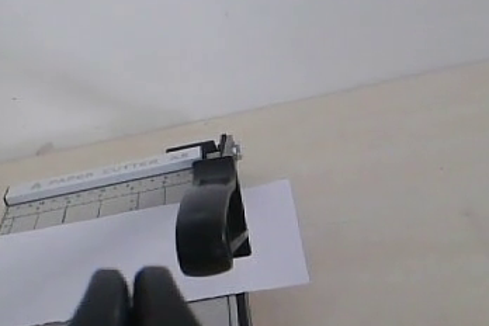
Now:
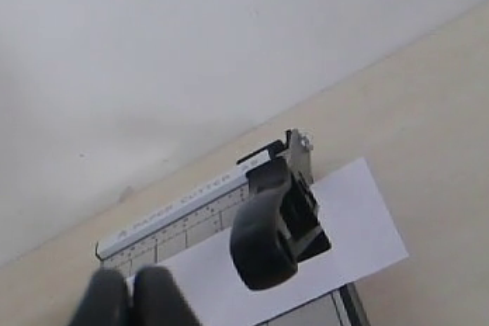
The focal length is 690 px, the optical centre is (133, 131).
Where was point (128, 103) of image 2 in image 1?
[77, 61]
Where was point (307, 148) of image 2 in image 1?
[236, 156]
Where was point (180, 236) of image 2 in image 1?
[93, 205]
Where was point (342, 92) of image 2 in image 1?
[280, 113]
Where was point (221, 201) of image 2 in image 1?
[142, 182]
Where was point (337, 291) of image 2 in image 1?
[234, 296]
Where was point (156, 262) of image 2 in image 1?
[63, 222]
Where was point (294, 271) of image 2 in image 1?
[229, 267]
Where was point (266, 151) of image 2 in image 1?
[198, 147]
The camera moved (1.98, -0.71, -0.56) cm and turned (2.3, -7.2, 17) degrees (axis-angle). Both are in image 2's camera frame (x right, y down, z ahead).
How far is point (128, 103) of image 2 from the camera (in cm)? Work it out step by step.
Same point in image 1: (77, 61)
Lens distortion: small
With the camera's turn undone = (77, 61) rotated by (-2.3, 7.2, -17) degrees = (149, 95)
Disparity in x = 149 - 128 = 21 px
Pixels from centre = 149 - 133 = 16 px
Depth = (focal length * move right - pixels from centre * move ahead) / disparity = (690 * 1.98 - 16 * (-0.56)) / 21 = (1366.2 - (-8.96)) / 21 = 1375.16 / 21 = 65.5 cm
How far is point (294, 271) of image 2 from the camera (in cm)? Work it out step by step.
Same point in image 1: (229, 267)
Lens distortion: small
With the camera's turn undone = (229, 267) rotated by (-2.3, 7.2, -17) degrees = (361, 252)
Disparity in x = 361 - 294 = 67 px
Pixels from centre = 361 - 133 = 228 px
Depth = (focal length * move right - pixels from centre * move ahead) / disparity = (690 * 1.98 - 228 * (-0.56)) / 67 = (1366.2 - (-127.68)) / 67 = 1493.88 / 67 = 22.3 cm
